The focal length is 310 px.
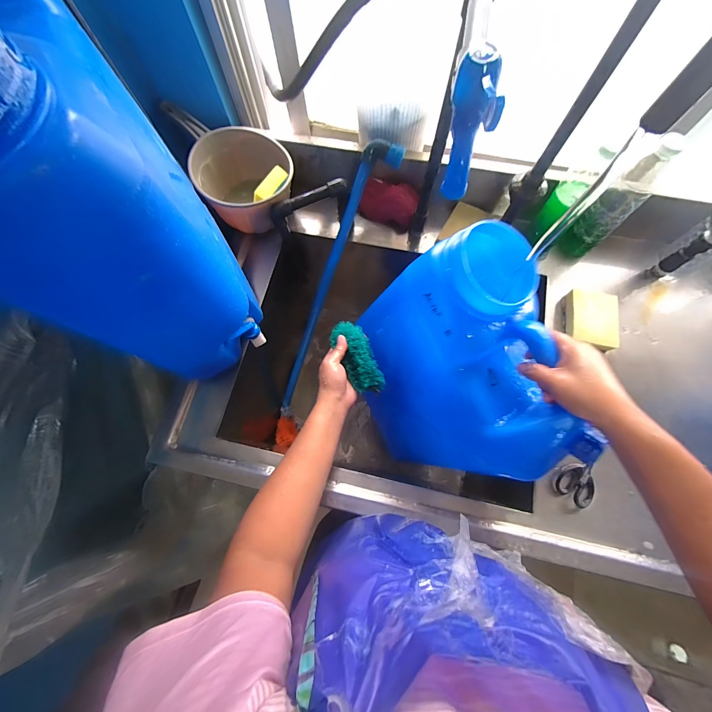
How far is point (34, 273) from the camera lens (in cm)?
24.6

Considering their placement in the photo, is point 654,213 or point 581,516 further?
point 654,213

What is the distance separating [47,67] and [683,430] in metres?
0.84

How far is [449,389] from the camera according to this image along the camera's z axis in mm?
420

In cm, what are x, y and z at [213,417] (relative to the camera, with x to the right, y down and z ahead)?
(-24.3, 10.4, 53.3)

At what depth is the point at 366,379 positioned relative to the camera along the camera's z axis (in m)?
0.47

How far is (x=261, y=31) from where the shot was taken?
0.59 meters

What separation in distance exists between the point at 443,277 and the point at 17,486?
27.36 inches

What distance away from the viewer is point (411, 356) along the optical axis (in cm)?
45.4

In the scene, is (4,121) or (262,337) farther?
(262,337)

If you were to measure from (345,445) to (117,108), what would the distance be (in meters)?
0.76

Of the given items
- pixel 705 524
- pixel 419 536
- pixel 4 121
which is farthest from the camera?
pixel 419 536

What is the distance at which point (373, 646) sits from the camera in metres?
0.20

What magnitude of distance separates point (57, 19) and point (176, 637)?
1.809ft

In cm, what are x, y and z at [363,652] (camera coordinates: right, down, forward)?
(0.5, 18.9, 19.9)

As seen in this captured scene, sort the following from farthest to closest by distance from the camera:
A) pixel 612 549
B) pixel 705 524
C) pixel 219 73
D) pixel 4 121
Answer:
pixel 219 73, pixel 612 549, pixel 705 524, pixel 4 121

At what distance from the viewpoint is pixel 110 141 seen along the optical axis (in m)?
0.22

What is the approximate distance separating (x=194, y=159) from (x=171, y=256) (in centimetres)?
37.2

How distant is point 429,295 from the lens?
391mm

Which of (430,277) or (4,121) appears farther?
(430,277)

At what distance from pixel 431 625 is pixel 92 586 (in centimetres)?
62.9

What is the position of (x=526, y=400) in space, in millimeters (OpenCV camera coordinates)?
(222, 58, 407)

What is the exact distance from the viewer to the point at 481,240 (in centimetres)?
39.3
